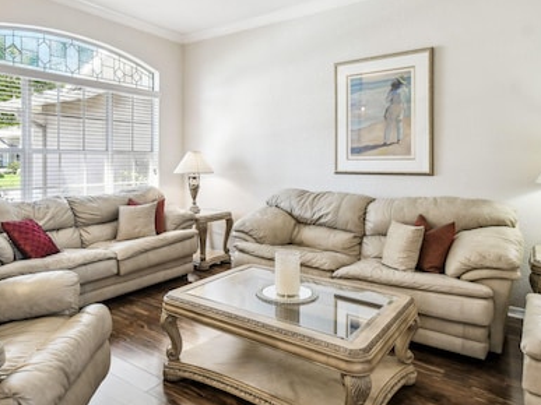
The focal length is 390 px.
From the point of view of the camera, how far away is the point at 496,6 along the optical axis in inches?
125

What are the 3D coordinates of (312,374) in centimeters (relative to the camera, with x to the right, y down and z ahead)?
(23, 94, 225)

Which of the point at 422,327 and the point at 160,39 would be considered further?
the point at 160,39

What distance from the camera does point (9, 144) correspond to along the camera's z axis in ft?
12.2

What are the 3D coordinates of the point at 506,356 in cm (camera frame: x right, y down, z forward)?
(153, 99, 268)

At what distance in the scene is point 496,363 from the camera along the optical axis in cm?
260

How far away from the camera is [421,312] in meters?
2.70

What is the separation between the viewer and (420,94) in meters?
3.56

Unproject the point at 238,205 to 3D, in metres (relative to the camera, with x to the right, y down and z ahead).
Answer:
(-0.41, 0.03, 4.93)

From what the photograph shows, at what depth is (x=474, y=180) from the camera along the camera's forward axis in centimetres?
343

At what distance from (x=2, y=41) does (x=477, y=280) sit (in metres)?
4.52

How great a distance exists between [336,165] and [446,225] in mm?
1386

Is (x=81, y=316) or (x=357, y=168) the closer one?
(x=81, y=316)

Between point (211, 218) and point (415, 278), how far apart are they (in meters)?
2.40

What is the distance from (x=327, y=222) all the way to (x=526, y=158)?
5.65ft

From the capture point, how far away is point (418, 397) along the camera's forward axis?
7.30ft

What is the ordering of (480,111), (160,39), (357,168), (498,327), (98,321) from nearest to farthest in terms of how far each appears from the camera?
(98,321), (498,327), (480,111), (357,168), (160,39)

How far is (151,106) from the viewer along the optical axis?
500 centimetres

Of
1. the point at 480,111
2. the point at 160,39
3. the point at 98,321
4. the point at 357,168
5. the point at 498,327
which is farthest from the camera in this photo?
the point at 160,39

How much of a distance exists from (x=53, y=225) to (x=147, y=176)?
1627mm

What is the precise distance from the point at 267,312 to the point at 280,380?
377 millimetres

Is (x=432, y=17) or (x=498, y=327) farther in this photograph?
(x=432, y=17)

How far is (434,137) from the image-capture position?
3.56 meters
